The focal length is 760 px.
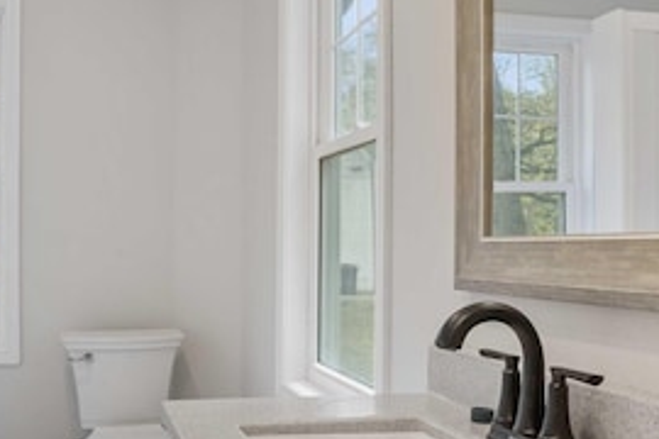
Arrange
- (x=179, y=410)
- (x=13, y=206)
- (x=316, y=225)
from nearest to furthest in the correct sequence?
(x=179, y=410), (x=316, y=225), (x=13, y=206)

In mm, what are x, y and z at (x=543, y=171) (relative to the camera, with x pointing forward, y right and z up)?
(1185, 301, 68)

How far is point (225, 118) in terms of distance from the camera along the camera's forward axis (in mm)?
2961

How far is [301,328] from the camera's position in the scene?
2.38 m

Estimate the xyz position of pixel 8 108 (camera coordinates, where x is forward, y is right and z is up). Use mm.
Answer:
(2828, -1254, 435)

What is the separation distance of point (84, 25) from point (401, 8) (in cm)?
176

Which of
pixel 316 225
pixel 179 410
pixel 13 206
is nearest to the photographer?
pixel 179 410

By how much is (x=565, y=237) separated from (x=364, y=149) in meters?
0.99

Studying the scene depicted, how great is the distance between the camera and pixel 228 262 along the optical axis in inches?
116

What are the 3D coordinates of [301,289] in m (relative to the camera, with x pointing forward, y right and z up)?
(2.39, -0.10, -0.22)

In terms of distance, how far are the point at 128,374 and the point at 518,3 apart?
6.52 feet

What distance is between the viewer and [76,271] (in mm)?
2886

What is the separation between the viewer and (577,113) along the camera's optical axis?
1.12 m

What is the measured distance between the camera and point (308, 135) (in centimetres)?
239

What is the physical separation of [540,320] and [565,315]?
0.18 ft

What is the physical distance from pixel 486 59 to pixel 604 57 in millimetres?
227

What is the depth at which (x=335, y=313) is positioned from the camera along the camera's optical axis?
228 cm

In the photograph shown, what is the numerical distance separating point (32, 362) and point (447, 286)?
200 centimetres

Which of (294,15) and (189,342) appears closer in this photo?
(294,15)

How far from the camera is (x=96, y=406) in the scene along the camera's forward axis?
2659mm

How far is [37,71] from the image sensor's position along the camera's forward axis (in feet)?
9.39
